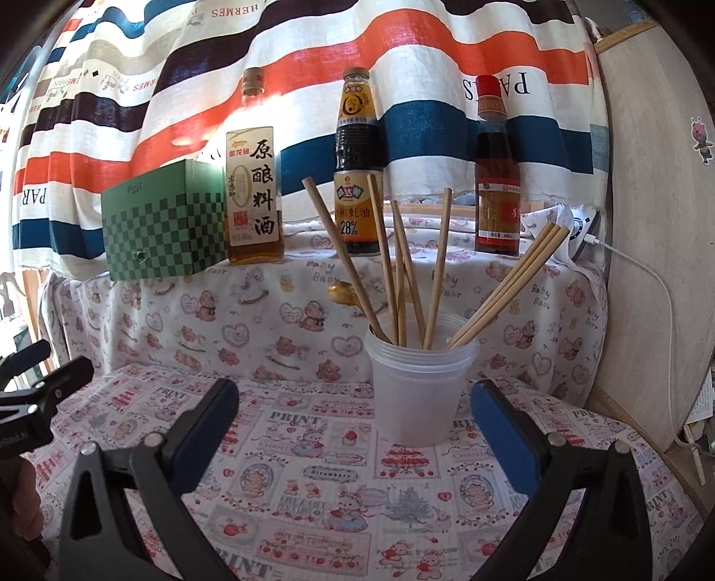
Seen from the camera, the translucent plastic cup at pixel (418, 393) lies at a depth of 193 mm.
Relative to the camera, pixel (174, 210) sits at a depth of 239 mm.
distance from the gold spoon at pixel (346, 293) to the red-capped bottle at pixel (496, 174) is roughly 238 mm
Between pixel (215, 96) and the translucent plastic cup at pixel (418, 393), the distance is 480 mm.
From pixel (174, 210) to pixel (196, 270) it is 73 mm.
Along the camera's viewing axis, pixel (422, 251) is 318 mm out.
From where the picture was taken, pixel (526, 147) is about 253 mm away.
